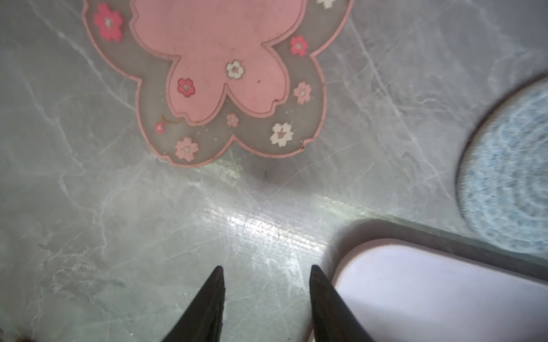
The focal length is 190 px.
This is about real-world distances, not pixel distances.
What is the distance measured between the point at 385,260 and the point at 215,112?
153 mm

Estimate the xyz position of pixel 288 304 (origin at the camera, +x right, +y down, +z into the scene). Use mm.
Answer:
(17, 103, 154)

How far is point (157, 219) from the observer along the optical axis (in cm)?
14.3

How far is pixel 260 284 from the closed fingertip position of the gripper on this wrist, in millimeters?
67

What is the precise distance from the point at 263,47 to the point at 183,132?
71 mm

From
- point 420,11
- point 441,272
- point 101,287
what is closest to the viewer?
point 420,11

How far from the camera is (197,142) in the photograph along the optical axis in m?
0.13

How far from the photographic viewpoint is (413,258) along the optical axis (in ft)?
0.45

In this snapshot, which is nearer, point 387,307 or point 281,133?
point 281,133

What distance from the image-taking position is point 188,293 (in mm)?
156

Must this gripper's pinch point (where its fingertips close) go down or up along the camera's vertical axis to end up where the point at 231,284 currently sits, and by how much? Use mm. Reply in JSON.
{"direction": "down", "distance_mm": 36}

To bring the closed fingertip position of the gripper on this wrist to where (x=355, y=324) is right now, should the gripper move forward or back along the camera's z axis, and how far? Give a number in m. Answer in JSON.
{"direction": "back", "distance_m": 0.033}

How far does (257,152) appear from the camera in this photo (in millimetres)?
128

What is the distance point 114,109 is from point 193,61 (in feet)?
0.20

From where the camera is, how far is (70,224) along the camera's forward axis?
0.15 meters

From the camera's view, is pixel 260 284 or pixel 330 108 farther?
pixel 260 284

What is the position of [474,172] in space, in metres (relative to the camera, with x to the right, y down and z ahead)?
(0.129, 0.003, 0.120)

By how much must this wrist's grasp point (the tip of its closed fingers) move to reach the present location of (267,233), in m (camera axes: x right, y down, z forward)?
(0.001, -0.006, 0.047)

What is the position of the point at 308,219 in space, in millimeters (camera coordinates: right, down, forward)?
(30, 35, 137)

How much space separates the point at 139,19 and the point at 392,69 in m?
0.15

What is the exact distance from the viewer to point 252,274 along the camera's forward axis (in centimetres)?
14.9

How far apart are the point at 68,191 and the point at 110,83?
0.08 metres

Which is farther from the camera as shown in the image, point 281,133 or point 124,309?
point 124,309

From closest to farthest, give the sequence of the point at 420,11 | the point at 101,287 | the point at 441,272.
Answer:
the point at 420,11 < the point at 441,272 < the point at 101,287

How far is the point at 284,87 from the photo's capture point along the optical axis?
0.12 meters

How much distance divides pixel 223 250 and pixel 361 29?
6.43 inches

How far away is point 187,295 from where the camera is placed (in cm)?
15.7
